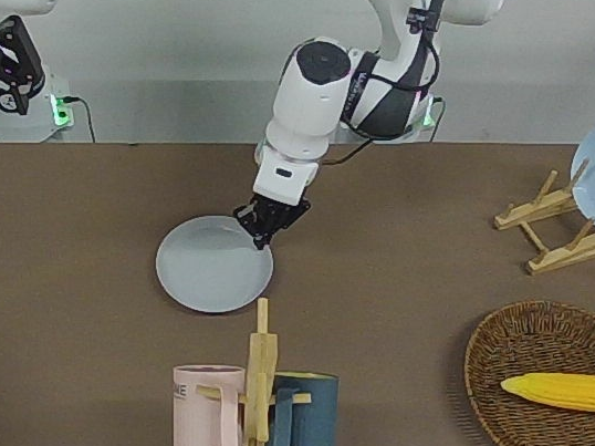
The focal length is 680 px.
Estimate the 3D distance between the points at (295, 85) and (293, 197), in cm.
14.7
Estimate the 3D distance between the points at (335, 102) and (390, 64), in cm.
12.6
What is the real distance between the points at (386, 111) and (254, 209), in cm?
23.5
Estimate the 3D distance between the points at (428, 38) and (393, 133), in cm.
12.8
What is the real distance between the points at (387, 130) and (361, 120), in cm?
3.8
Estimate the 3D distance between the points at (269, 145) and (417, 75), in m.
0.214
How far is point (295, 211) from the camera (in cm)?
106.5
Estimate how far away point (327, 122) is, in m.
0.867
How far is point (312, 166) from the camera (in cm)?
92.3
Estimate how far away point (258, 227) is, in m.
1.070
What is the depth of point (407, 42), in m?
0.886
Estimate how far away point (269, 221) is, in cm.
103.7
